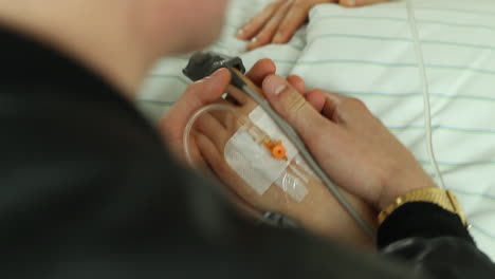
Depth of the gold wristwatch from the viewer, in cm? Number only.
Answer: 65.0
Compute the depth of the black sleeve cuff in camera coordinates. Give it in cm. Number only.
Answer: 62.1
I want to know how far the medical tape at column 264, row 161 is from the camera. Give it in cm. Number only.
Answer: 71.1
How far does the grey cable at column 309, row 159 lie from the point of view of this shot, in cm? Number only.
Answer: 70.4
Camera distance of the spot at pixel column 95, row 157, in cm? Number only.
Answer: 39.4
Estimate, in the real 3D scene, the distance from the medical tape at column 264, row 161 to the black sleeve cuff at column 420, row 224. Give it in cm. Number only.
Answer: 16.5
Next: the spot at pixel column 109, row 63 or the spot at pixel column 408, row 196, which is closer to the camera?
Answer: spot at pixel column 109, row 63
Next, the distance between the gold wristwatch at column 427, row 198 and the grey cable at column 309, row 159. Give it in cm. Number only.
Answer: 11.8
